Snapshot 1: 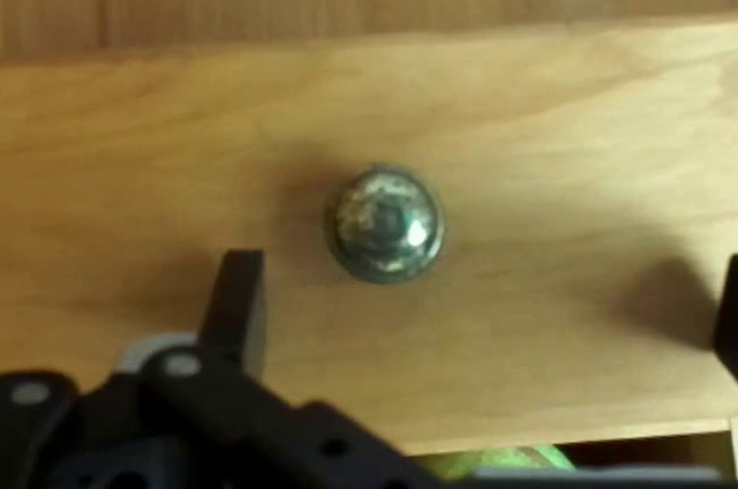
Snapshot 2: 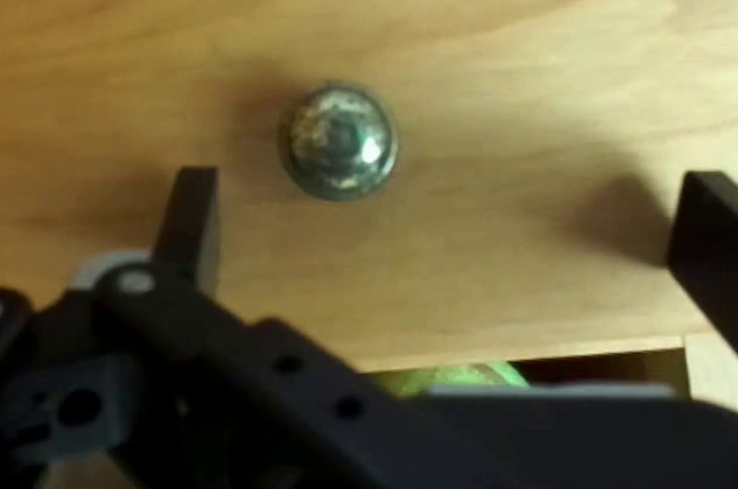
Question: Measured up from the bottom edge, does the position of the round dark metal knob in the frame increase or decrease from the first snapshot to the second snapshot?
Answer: Increase.

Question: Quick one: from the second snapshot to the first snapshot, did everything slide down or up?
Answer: Down.

